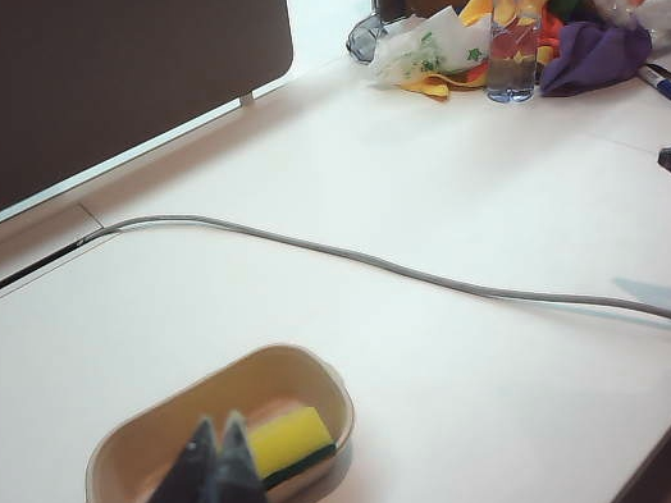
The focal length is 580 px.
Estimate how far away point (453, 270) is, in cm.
57.4
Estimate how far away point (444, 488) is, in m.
0.41
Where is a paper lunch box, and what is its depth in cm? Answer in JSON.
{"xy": [133, 458], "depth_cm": 43.2}
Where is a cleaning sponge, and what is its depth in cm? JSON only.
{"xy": [288, 440], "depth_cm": 38.3}
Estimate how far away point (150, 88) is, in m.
0.81
